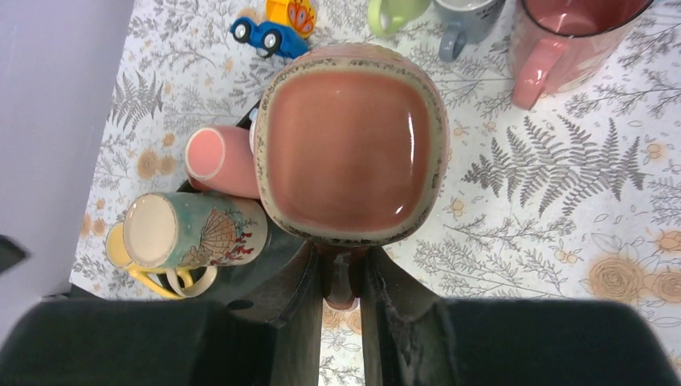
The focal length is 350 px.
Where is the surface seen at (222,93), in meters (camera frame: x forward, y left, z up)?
(0.495, 0.173, 0.148)

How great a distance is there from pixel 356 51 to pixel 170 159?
50.5 centimetres

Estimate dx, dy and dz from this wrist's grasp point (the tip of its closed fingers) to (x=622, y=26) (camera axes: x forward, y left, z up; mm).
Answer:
(78, -185, 131)

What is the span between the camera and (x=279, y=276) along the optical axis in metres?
0.095

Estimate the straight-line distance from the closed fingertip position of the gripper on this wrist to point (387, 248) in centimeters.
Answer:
25.1

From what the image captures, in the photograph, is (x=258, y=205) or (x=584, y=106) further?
(x=258, y=205)

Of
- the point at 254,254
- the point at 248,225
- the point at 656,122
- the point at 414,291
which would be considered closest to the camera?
the point at 414,291

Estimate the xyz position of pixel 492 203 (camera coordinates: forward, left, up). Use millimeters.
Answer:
(357, -153, -6)

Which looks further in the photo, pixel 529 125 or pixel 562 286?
pixel 529 125

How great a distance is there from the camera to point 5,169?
516mm

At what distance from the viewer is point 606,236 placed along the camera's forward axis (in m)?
0.319

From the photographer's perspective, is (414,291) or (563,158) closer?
(414,291)

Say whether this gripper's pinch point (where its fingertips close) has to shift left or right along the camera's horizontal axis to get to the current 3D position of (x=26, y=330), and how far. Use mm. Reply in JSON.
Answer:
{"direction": "left", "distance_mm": 29}

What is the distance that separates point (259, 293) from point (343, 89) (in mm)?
53

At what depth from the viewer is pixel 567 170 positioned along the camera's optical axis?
335mm

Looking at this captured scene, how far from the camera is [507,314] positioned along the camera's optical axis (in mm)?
32

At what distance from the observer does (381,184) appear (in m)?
0.090

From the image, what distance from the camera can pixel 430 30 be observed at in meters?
0.395

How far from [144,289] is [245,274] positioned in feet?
0.610

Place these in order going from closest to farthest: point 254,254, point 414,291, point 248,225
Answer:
point 414,291 → point 248,225 → point 254,254

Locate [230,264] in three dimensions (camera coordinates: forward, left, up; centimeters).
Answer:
(42.8, 14.0, -8.3)

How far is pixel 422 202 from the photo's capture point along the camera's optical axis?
0.092 metres

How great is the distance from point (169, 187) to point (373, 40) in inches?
14.11

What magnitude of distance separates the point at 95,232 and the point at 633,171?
2.391 ft

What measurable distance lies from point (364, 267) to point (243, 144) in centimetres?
29.8

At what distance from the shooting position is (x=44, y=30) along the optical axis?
1.722ft

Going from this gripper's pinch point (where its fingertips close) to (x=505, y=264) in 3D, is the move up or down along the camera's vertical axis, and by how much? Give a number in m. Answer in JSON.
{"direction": "down", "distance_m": 0.049}
